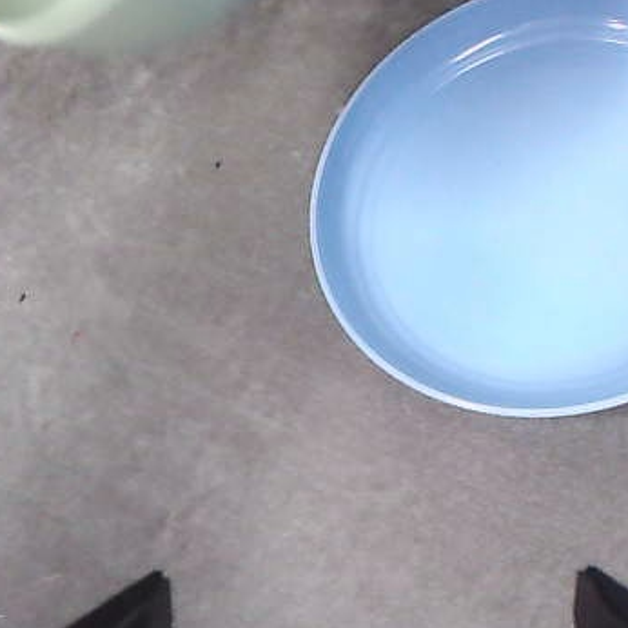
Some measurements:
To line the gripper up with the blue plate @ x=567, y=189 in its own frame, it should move 8.5 cm to the right and 2.9 cm up.
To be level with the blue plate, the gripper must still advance 26.1 cm.
